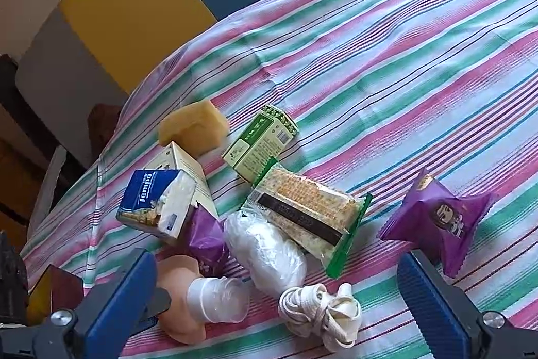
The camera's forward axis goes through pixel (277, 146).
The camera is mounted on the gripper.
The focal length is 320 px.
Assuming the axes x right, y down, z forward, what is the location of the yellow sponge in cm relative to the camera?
[-7.9, -3.5, 29.7]
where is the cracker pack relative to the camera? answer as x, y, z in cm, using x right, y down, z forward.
[2.2, 3.1, 19.8]
